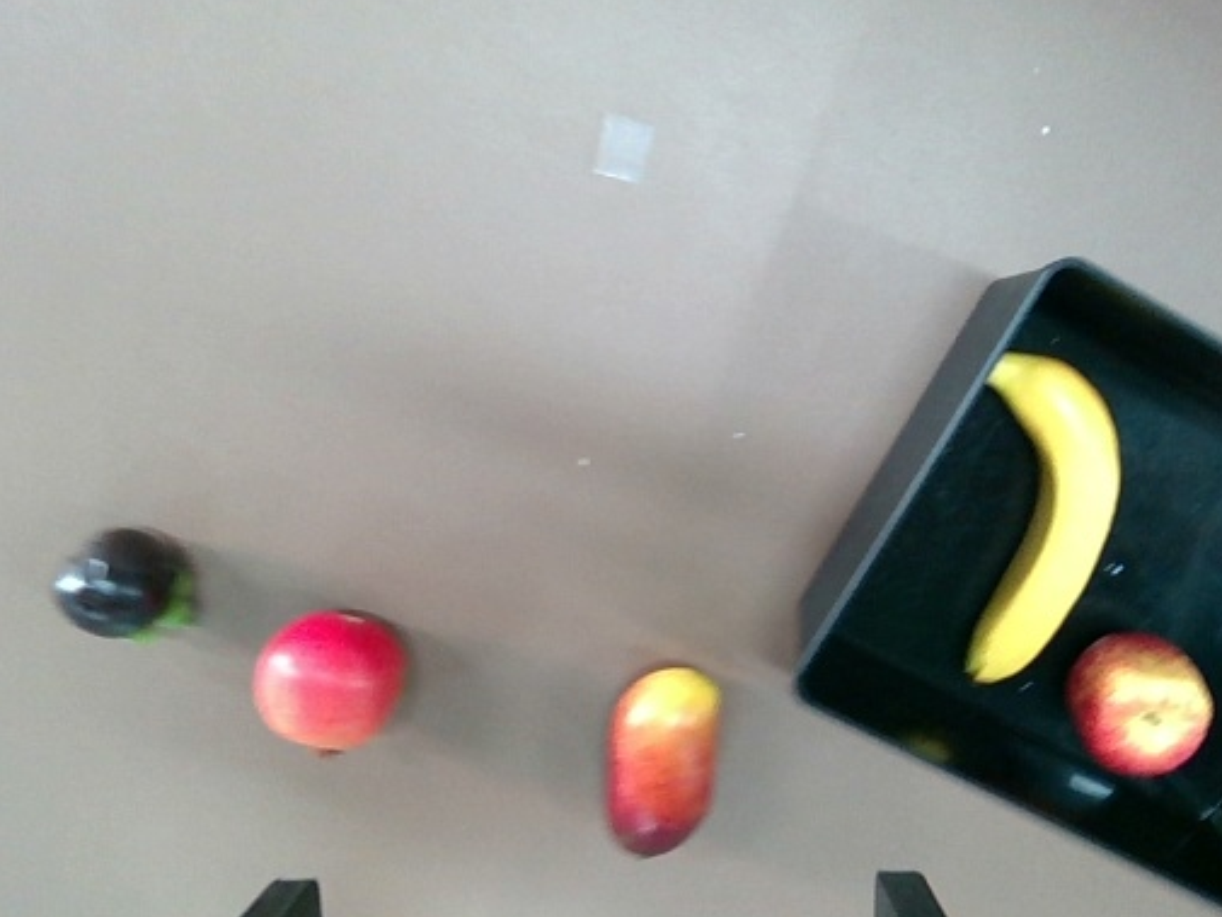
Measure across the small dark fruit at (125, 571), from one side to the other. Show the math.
Real size ~ 6.2 cm
Opposite edges: (125, 528), (125, 637)
Size in pixels = 637 - 528 = 109 px
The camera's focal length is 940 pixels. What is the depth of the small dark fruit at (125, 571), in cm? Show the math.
Depth = focal length * real size / size in pixels = 940 * 6.2 / 109 = 53.5 cm
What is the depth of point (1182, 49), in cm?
46.2
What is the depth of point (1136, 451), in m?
0.523
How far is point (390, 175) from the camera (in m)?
0.493
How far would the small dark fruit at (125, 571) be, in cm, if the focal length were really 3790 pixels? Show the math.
Depth = focal length * real size / size in pixels = 3790 * 6.2 / 109 = 215.6 cm
